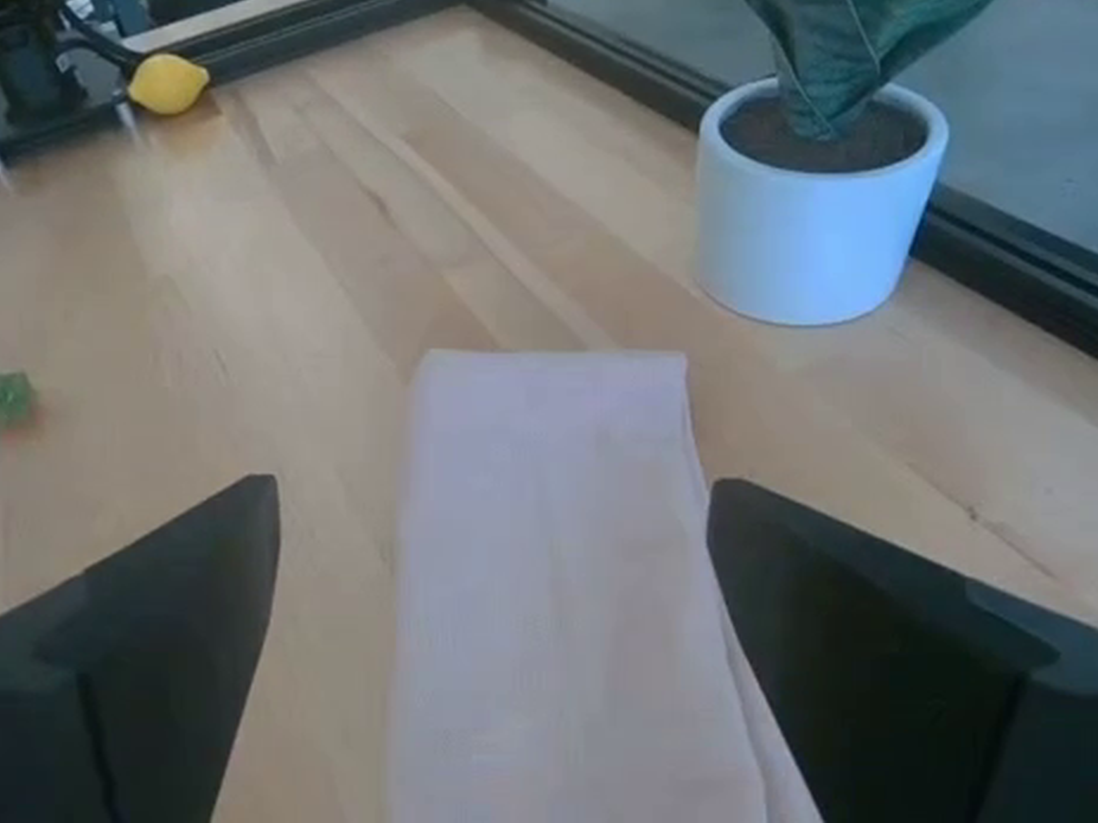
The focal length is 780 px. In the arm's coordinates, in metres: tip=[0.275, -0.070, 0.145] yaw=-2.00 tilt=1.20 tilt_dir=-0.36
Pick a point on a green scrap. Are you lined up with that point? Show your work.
Green scrap: pixel (3, 397)
Where the gripper would land if it went straight down: below the picture
Gap right in the picture ≈ -0.252 m
Gap up in the picture ≈ 0.209 m
Picture right, in the arm's axes = (cos(yaw), sin(yaw)) = (cos(-2.00), sin(-2.00)) = (-0.416, -0.909)
Picture up, in the arm's axes = (-sin(yaw), cos(yaw)) = (0.909, -0.416)
Move = gap right · picture right + gap up · picture up = -0.252 · (-0.416, -0.909) + 0.209 · (0.909, -0.416) = (0.295, 0.142) m
Target = tip + move = (0.275, -0.070) + (0.295, 0.142) = (0.570, 0.072) m
Length of the move = √(0.295² + 0.142²) = 0.327 m
Lined up (within 0.02 m)? 0.327 ≥ 0.02, so no
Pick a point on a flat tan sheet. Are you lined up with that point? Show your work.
Flat tan sheet: pixel (558, 565)
Where the gripper would land if it went straight down: below the picture
Gap right in the picture ≈ 0.005 m
Gap up in the picture ≈ 0.092 m
Picture right, in the arm's axes = (cos(yaw), sin(yaw)) = (cos(-2.00), sin(-2.00)) = (-0.416, -0.909)
Picture up, in the arm's axes = (-sin(yaw), cos(yaw)) = (0.909, -0.416)
Move = gap right · picture right + gap up · picture up = 0.005 · (-0.416, -0.909) + 0.092 · (0.909, -0.416) = (0.082, -0.043) m
Target = tip + move = (0.275, -0.070) + (0.082, -0.043) = (0.357, -0.113) m
Length of the move = √(0.082² + (-0.043)²) = 0.093 m
Lined up (within 0.02 m)? 0.093 ≥ 0.02, so no
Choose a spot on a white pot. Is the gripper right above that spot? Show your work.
White pot: pixel (819, 205)
Where the gripper would land if it went straight down: below the picture
Gap right in the picture ≈ 0.123 m
Gap up in the picture ≈ 0.203 m
Picture right, in the arm's axes = (cos(yaw), sin(yaw)) = (cos(-2.00), sin(-2.00)) = (-0.416, -0.909)
Picture up, in the arm's axes = (-sin(yaw), cos(yaw)) = (0.909, -0.416)
Move = gap right · picture right + gap up · picture up = 0.123 · (-0.416, -0.909) + 0.203 · (0.909, -0.416) = (0.133, -0.196) m
Target = tip + move = (0.275, -0.070) + (0.133, -0.196) = (0.408, -0.266) m
Length of the move = √(0.133² + (-0.196)²) = 0.237 m
Lined up (within 0.02 m)? 0.237 ≥ 0.02, so no
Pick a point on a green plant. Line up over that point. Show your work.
Green plant: pixel (862, 29)
Where the gripper would land if it went straight down: below the picture
Gap right in the picture ≈ 0.129 m
Gap up in the picture ≈ 0.206 m
Picture right, in the arm's axes = (cos(yaw), sin(yaw)) = (cos(-2.00), sin(-2.00)) = (-0.416, -0.909)
Picture up, in the arm's axes = (-sin(yaw), cos(yaw)) = (0.909, -0.416)
Move = gap right · picture right + gap up · picture up = 0.129 · (-0.416, -0.909) + 0.206 · (0.909, -0.416) = (0.134, -0.203) m
Target = tip + move = (0.275, -0.070) + (0.134, -0.203) = (0.409, -0.273) m
Length of the move = √(0.134² + (-0.203)²) = 0.243 m
Lined up to begin with (within 0.02 m)? 0.243 ≥ 0.02, so no
